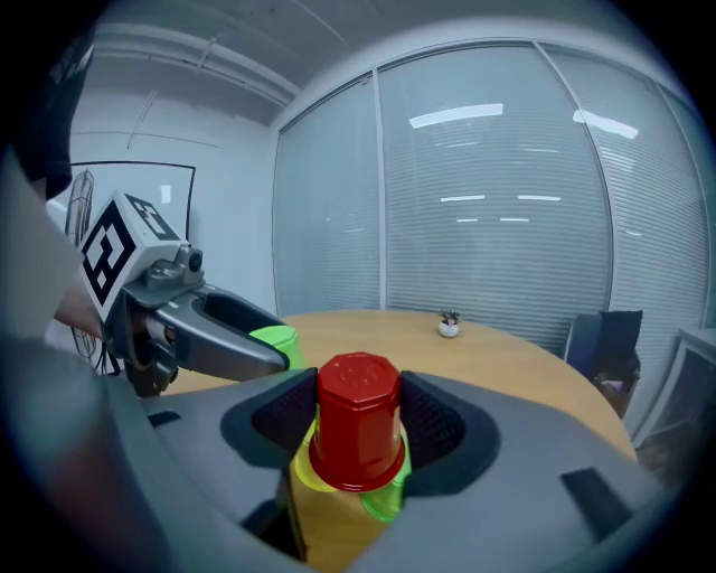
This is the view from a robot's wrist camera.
<question>What's the depth to the upturned red cup @ (358, 431) (centimeters)? Tell me briefly.</question>
<answer>That's 8.2 centimeters.</answer>
<question>Out of the point at (347, 384) and the point at (209, 222), which one is the farther away? Tell me briefly.</question>
<answer>It's the point at (209, 222).</answer>
<question>From the camera, how far is the point at (452, 315) (centimeters)? Tell me briefly.</question>
<answer>46.9 centimeters, roughly.</answer>
<question>So how far away from us is the point at (233, 262) in this picture (centimeters)? Tell me briefly.</question>
<answer>120.9 centimeters, roughly.</answer>
